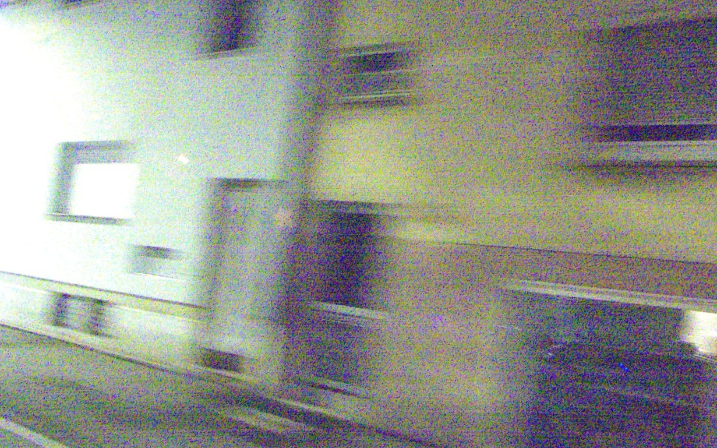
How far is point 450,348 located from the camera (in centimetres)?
551

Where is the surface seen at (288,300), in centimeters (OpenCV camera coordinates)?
(-81, 85, 655)

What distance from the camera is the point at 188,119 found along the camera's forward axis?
765cm

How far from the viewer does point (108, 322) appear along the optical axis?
8.48m

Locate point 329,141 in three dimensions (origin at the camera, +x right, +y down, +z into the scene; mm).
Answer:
(-339, -893, 6662)

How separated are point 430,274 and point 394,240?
53cm

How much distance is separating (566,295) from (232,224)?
4157 millimetres

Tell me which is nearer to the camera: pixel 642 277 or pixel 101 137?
pixel 642 277

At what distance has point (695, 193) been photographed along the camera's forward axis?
493 centimetres

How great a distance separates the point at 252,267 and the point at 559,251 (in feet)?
11.7

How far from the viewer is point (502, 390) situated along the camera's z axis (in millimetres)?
5257

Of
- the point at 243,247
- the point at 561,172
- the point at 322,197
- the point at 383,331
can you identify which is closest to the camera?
the point at 561,172

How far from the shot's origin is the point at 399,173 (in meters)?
6.20

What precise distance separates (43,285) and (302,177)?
494 cm

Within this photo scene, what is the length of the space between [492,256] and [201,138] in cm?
405

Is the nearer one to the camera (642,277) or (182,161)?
(642,277)

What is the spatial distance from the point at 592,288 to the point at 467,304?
1.11 m

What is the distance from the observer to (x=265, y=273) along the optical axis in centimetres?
664

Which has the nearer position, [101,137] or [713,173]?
[713,173]

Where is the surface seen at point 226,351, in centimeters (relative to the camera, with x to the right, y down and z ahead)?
(-167, 156, 713)

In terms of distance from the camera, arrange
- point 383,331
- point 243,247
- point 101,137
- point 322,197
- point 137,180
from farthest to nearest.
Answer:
point 101,137, point 137,180, point 243,247, point 322,197, point 383,331

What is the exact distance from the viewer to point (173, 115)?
7829mm

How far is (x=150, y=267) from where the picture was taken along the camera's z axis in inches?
302
